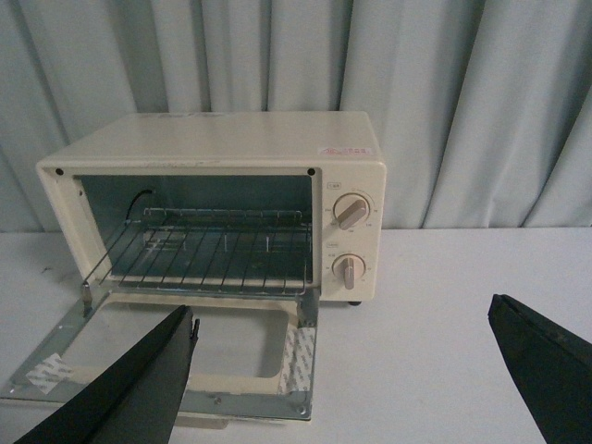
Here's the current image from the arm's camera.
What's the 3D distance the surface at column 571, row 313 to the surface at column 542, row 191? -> 8.5 inches or so.
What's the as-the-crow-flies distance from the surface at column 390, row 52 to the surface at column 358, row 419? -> Roughly 17.0 inches.
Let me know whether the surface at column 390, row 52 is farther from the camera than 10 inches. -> Yep
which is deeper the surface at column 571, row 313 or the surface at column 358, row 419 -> The surface at column 571, row 313 is further.
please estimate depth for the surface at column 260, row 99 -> 20.4 inches from the camera.
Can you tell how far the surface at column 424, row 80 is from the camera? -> Maybe 19.6 inches.
